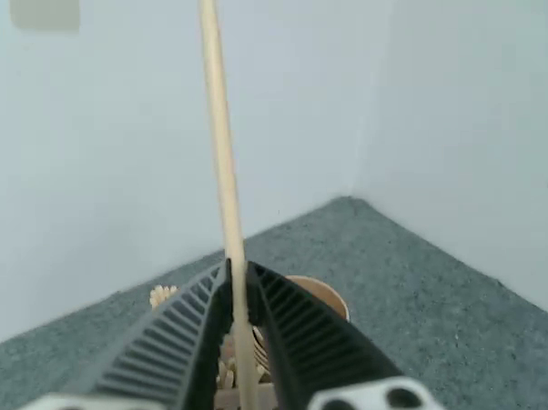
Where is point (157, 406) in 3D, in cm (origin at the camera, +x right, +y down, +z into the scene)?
(-2.1, 3.6, 7.3)

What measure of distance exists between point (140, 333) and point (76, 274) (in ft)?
1.51

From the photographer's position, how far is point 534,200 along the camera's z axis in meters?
0.60

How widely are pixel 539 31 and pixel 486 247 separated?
0.33 m

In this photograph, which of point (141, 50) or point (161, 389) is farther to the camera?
point (141, 50)

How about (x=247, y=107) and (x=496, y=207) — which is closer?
(x=247, y=107)

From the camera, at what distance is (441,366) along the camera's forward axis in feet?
1.72

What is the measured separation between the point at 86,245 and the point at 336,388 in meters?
0.48

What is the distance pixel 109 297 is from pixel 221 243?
0.18 meters

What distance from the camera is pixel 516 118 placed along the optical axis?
0.58 metres

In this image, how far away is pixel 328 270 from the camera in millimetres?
657

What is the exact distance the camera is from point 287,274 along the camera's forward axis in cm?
63.8

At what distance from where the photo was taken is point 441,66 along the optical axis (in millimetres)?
633

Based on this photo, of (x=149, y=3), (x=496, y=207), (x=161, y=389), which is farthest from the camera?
(x=496, y=207)

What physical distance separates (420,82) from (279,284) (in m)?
0.63

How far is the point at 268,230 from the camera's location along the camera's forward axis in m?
0.73

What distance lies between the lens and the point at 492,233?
65.7 cm

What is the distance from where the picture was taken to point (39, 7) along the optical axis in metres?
0.35

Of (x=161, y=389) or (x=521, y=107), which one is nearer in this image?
(x=161, y=389)

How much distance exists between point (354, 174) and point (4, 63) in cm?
61.9

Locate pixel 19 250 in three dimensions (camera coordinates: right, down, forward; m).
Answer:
(-0.274, 0.049, 0.440)

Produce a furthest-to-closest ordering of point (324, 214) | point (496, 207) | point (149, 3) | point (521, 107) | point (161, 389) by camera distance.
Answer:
point (324, 214) > point (496, 207) > point (521, 107) > point (149, 3) > point (161, 389)

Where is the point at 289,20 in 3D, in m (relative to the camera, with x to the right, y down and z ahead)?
(0.019, -0.238, 0.532)
